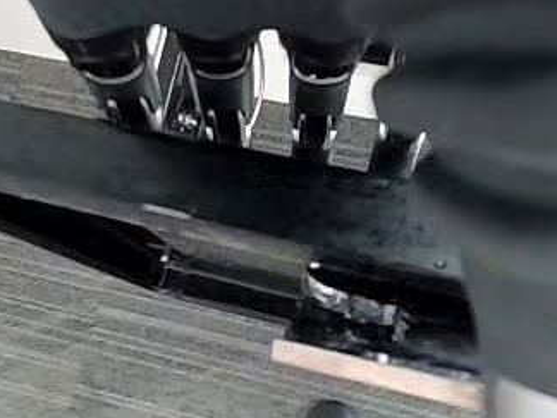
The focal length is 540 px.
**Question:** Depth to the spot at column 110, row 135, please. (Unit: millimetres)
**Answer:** about 132 mm

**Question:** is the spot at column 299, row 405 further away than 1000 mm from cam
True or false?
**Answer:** false

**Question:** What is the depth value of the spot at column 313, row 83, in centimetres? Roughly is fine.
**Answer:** about 14 cm

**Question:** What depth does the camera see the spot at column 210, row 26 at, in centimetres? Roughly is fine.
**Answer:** about 9 cm

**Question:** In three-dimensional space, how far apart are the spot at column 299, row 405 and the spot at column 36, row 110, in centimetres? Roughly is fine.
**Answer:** about 59 cm

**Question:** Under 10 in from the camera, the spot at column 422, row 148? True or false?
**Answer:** true

